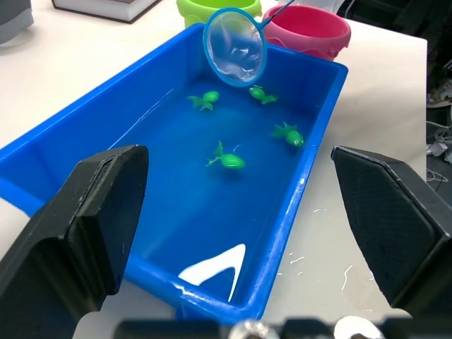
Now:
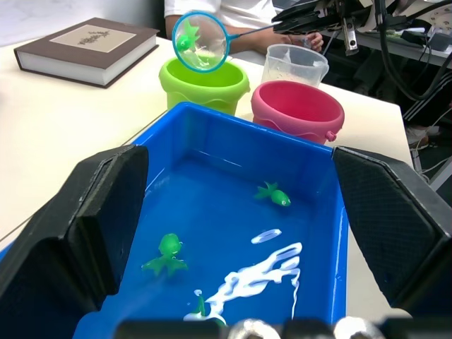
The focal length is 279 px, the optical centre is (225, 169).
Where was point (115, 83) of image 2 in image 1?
[140, 19]
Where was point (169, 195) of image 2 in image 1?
[184, 108]
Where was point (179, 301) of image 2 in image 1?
[187, 180]
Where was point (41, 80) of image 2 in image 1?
[73, 18]
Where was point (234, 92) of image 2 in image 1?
[246, 14]
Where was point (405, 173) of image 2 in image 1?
on the gripper
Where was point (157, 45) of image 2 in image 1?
out of view
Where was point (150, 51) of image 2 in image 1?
out of view
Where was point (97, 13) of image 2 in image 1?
out of view
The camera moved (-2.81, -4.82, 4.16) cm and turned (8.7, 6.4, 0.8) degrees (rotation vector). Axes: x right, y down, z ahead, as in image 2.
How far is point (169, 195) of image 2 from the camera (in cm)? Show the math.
Match in image 1: (184, 108)
Lens distortion: small
With the camera's turn undone = (184, 108) rotated by (-8.7, -6.4, -0.8) degrees = (152, 151)
Shift in y = 151 − 195 = -44 px
Pixels from centre = 151 − 169 = -18 px
Depth = (focal length × move down − pixels from centre × move ahead) / shift = (279 × (-4.82) − (-18) × 4.16) / (-44) = (-1344.78 − (-74.88)) / (-44) = -1269.9 / (-44) = 28.9 cm
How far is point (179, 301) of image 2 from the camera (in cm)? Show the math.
Match in image 1: (187, 180)
Lens distortion: small
With the camera's turn undone = (187, 180) rotated by (-8.7, -6.4, -0.8) degrees = (154, 225)
Shift in y = 225 − 301 = -76 px
Pixels from centre = 225 − 169 = 56 px
Depth = (focal length × move down − pixels from centre × move ahead) / shift = (279 × (-4.82) − 56 × 4.16) / (-76) = (-1344.78 − 232.96) / (-76) = -1577.74 / (-76) = 20.8 cm
